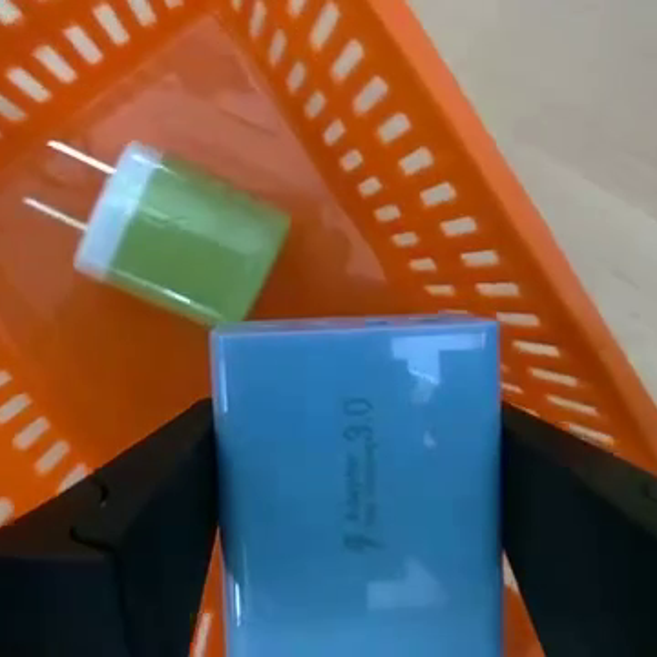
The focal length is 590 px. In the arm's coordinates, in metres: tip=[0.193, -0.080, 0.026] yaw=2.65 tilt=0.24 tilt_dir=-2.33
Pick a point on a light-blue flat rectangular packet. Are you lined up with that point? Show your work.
Light-blue flat rectangular packet: at (356, 479)
Where the gripper would land: (362, 426)
Error right in the image ≈ -0.005 m
Error up in the image ≈ -0.001 m
Image right, in the arm's axes = (cos(yaw), sin(yaw)) = (cos(2.65), sin(2.65)) = (-0.882, 0.472)
Image up, in the arm's axes = (-sin(yaw), cos(yaw)) = (-0.472, -0.882)
Move = error right × image right + error up × image up = -0.005 × (-0.882, 0.472) + (-0.001) × (-0.472, -0.882) = (0.005, -0.001) m
Target = tip + move = (0.193, -0.080) + (0.005, -0.001) = (0.198, -0.081) m
Length of the move = √(0.005² + (-0.001)²) = 0.005 m
Lined up (within 0.02 m)? 0.005 < 0.02, so yes
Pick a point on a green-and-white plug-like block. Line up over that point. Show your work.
Green-and-white plug-like block: at (181, 239)
Where the gripper would land: (362, 426)
Error right in the image ≈ -0.035 m
Error up in the image ≈ 0.034 m
Image right, in the arm's axes = (cos(yaw), sin(yaw)) = (cos(2.65), sin(2.65)) = (-0.882, 0.472)
Image up, in the arm's axes = (-sin(yaw), cos(yaw)) = (-0.472, -0.882)
Move = error right × image right + error up × image up = -0.035 × (-0.882, 0.472) + 0.034 × (-0.472, -0.882) = (0.015, -0.047) m
Target = tip + move = (0.193, -0.080) + (0.015, -0.047) = (0.208, -0.127) m
Length of the move = √(0.015² + (-0.047)²) = 0.049 m
Lined up already (within 0.02 m)? 0.049 ≥ 0.02, so no
